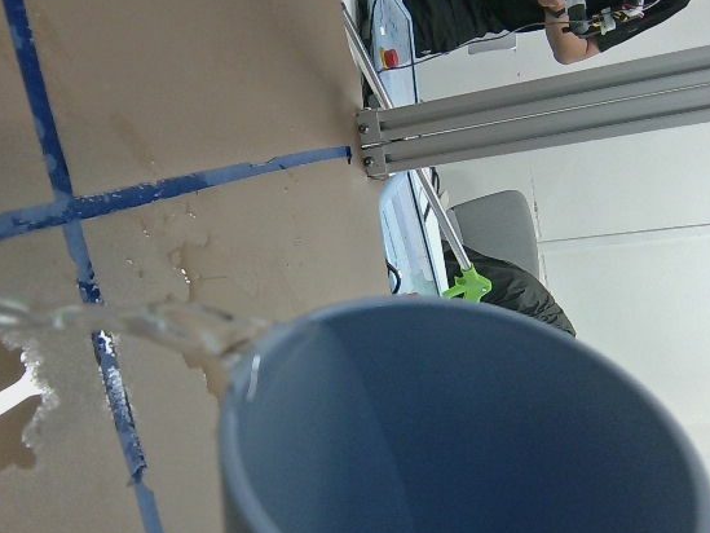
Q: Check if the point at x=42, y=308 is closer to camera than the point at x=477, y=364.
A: no
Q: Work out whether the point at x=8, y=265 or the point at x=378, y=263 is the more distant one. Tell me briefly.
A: My answer is the point at x=378, y=263.
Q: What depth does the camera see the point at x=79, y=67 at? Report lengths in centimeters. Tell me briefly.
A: Around 27.1 centimetres.
